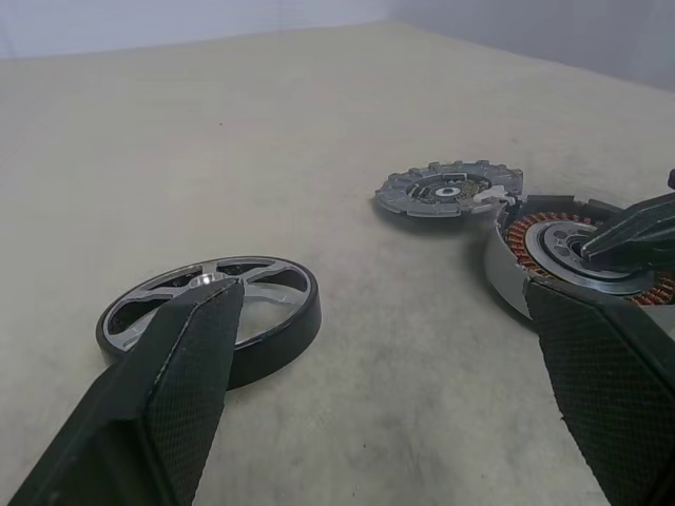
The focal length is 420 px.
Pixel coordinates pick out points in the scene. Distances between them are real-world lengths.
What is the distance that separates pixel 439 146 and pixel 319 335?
214 mm

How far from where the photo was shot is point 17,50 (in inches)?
20.74

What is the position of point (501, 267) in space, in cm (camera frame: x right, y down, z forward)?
(7.5, 0.5, 18.9)

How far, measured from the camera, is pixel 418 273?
208 mm

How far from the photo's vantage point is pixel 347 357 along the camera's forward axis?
164 mm

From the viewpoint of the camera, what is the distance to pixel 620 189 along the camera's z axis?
0.914ft

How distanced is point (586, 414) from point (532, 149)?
11.66 inches

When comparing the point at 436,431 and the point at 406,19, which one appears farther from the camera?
the point at 406,19

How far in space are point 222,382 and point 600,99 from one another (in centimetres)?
51.1

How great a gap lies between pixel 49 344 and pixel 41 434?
0.041 metres

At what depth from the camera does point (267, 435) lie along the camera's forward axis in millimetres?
137

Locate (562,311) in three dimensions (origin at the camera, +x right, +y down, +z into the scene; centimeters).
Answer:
(4.6, 1.1, 8.4)

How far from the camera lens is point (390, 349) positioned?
168 mm

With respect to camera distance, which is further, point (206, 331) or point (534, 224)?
point (534, 224)

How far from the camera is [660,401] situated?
59 mm

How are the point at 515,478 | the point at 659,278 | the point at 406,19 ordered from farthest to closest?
1. the point at 406,19
2. the point at 659,278
3. the point at 515,478

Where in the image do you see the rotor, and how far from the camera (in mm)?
(276,351), 146 mm

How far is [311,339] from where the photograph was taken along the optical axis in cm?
16.4
